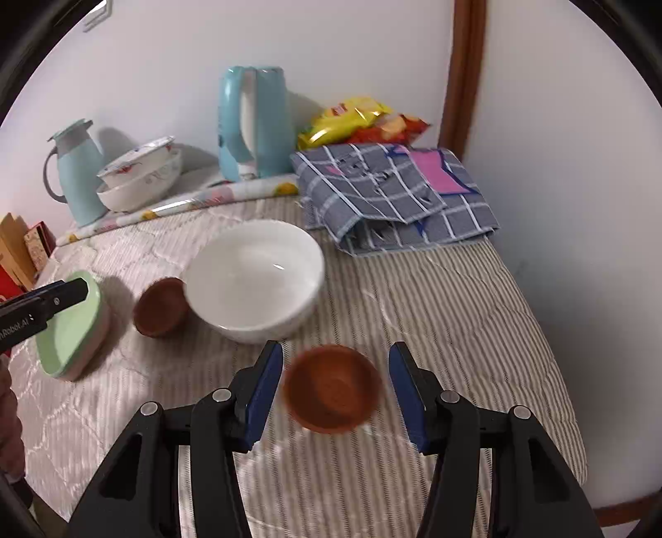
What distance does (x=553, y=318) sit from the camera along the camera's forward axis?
30.5cm

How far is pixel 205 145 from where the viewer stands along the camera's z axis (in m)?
0.449

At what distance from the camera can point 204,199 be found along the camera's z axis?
0.346 metres

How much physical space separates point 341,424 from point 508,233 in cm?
46.1

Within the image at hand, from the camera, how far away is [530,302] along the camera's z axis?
0.364 metres

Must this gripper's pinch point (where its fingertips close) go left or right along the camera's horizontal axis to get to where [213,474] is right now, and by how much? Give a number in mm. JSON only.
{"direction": "left", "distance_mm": 30}

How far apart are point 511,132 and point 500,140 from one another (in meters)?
0.037

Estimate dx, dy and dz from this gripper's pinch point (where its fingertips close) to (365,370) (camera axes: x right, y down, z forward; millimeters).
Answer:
(21, 31, 57)

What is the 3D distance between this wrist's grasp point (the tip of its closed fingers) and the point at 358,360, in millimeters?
67

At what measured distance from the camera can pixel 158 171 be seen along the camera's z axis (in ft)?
1.057

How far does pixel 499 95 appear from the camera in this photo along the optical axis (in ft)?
1.046

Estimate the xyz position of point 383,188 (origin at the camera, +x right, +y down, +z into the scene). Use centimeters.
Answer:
(6.5, -12.7, 32.7)

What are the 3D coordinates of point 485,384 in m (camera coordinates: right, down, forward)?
(0.142, 0.098, 0.198)

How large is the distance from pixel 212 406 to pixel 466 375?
21.8cm

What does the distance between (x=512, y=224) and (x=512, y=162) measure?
12.1 centimetres

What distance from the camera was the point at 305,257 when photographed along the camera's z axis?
23.1 centimetres

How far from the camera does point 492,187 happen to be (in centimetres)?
43.1

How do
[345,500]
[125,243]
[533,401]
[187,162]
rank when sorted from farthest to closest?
[187,162]
[125,243]
[533,401]
[345,500]

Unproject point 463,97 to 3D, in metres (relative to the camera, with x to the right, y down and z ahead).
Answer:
(0.284, -0.411, 0.403)

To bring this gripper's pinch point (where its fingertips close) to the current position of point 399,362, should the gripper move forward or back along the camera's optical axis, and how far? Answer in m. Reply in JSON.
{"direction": "back", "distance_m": 0.036}

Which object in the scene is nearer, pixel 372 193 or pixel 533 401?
pixel 533 401

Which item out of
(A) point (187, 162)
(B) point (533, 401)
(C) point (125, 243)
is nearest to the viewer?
(B) point (533, 401)

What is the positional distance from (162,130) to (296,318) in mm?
543

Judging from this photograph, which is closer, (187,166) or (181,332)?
(181,332)

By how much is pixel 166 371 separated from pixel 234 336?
10.1 centimetres

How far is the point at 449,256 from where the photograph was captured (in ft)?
1.001
